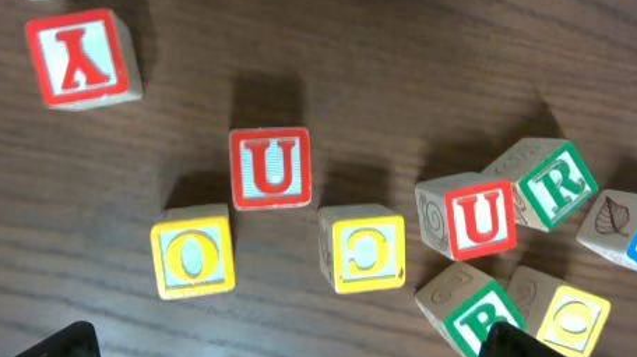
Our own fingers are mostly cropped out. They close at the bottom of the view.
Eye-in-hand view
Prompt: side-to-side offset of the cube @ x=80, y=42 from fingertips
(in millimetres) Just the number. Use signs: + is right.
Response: -72

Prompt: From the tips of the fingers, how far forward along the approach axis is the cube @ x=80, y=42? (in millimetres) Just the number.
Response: 95

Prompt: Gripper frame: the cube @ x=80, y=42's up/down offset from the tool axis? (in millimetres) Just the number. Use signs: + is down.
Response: -49

